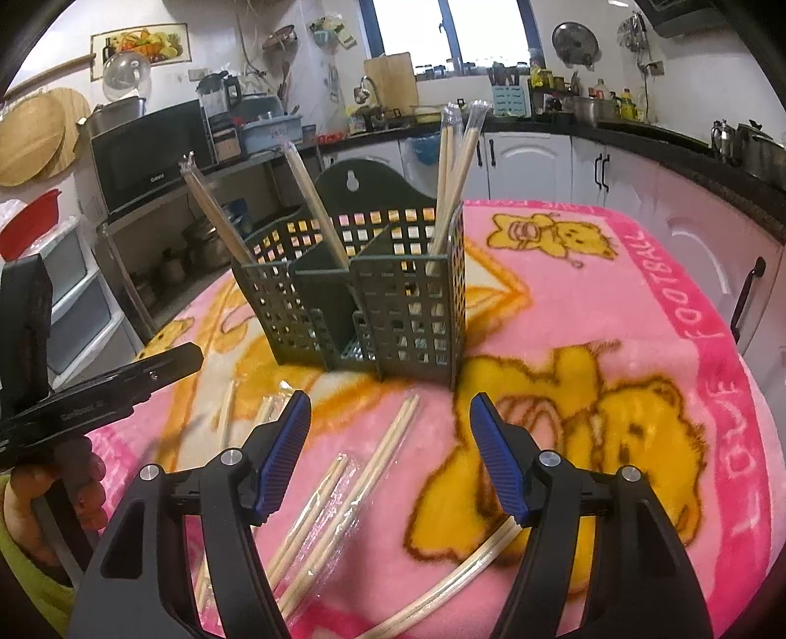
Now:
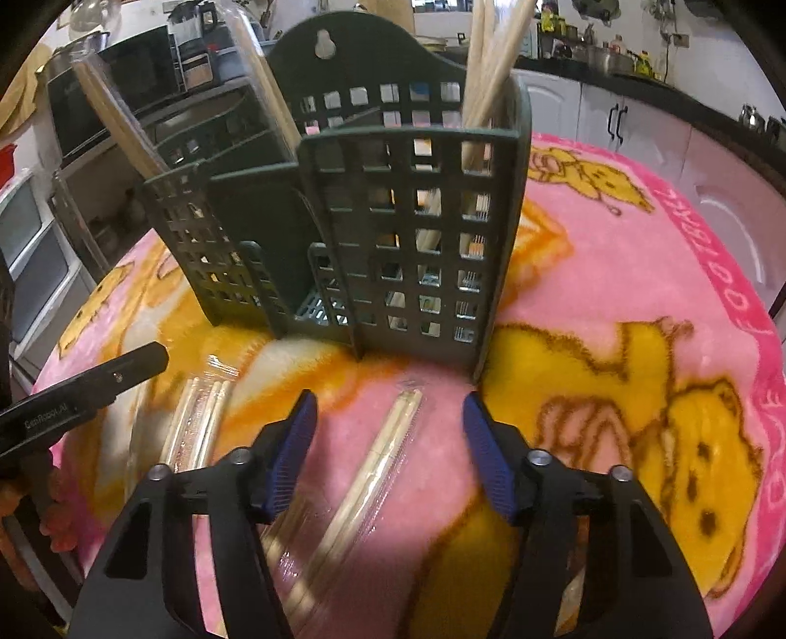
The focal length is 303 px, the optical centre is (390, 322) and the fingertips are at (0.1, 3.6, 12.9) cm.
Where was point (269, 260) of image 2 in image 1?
[327, 320]
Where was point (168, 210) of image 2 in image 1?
[256, 285]
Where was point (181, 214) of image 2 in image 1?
[268, 289]
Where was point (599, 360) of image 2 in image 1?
[535, 372]
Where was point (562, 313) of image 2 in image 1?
[516, 345]
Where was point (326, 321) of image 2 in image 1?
[361, 358]
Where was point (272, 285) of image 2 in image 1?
[328, 335]
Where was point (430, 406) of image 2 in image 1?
[424, 403]
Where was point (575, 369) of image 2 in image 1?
[518, 378]
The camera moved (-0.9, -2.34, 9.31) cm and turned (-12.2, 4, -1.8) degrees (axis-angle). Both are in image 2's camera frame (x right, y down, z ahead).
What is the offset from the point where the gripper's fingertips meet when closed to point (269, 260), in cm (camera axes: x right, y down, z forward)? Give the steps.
Match in image 1: (327, 320)
Lens distortion: too large to triangulate
Depth ≈ 12.5 cm
Right of the camera ≈ -5.4 cm
Down from the camera ≈ -2.8 cm
Offset = (right, down, depth) - fingertips = (-5.4, -2.8, 12.5) - (0.1, 3.6, 12.9) = (-5.5, -6.4, -0.4) cm
Between the fingers? no
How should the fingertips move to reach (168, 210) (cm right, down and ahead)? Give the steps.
Match in image 1: (256, 285)
Lens distortion: too large to triangulate
Depth ≈ 11.2 cm
Right of the camera ≈ -11.1 cm
Down from the camera ≈ -5.6 cm
Offset = (right, down, depth) - fingertips = (-11.1, -5.6, 11.2) - (0.1, 3.6, 12.9) = (-11.2, -9.2, -1.7) cm
Between the fingers? no
